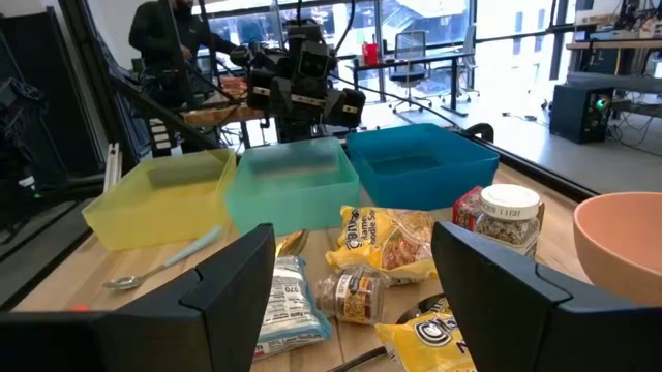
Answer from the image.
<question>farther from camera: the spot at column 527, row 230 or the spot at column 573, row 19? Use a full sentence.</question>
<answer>Checking the spot at column 527, row 230 against the spot at column 573, row 19, the farther from the camera turns out to be the spot at column 573, row 19.</answer>
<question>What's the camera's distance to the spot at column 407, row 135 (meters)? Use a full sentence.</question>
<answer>The camera depth at the spot at column 407, row 135 is 0.69 m.</answer>
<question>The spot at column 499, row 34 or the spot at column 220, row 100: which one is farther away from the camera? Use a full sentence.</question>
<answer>Checking the spot at column 499, row 34 against the spot at column 220, row 100, the farther from the camera turns out to be the spot at column 499, row 34.</answer>
